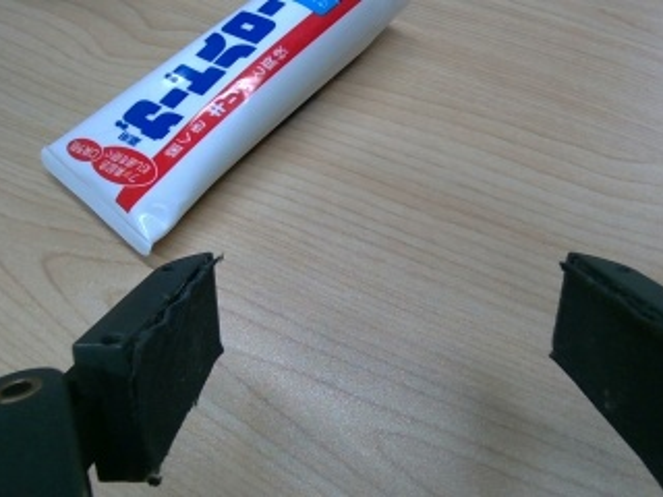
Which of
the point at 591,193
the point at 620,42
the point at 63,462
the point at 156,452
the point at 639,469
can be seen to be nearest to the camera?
the point at 63,462

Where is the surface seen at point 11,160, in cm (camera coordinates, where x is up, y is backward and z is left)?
(3.3, -17.2, 12.0)

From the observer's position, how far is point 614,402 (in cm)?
7.6

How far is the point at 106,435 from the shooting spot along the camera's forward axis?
66 mm

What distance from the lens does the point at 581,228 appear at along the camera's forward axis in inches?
5.75

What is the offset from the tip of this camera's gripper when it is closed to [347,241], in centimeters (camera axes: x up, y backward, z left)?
(1.1, -3.5, 0.8)

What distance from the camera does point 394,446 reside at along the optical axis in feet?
0.371

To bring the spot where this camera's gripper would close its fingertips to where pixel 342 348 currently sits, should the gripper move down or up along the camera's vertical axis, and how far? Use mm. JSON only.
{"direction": "down", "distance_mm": 20}

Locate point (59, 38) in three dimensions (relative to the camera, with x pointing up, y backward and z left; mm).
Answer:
(98, -213, 127)

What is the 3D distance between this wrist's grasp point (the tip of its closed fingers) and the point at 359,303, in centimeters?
2.5

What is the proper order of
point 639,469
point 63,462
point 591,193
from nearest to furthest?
point 63,462 < point 639,469 < point 591,193

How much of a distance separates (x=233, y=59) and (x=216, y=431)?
11.9cm

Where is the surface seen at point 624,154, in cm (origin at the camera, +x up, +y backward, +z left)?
(3.5, -16.3, -10.9)

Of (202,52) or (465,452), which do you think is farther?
(202,52)

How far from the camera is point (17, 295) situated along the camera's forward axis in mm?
141

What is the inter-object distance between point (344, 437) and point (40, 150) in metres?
0.155

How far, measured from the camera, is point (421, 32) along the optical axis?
0.207 meters

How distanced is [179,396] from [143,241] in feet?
0.239

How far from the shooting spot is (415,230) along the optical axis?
148 millimetres

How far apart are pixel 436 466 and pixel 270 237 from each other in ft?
0.274

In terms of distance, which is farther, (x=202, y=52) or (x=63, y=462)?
(x=202, y=52)

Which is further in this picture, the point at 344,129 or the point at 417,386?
the point at 344,129

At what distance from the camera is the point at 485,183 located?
15.8cm

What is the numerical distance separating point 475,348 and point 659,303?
0.062 meters

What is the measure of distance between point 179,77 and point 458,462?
0.147 metres

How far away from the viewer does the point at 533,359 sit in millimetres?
124

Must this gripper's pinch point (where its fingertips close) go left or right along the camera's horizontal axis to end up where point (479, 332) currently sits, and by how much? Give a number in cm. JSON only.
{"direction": "right", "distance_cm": 3.0}
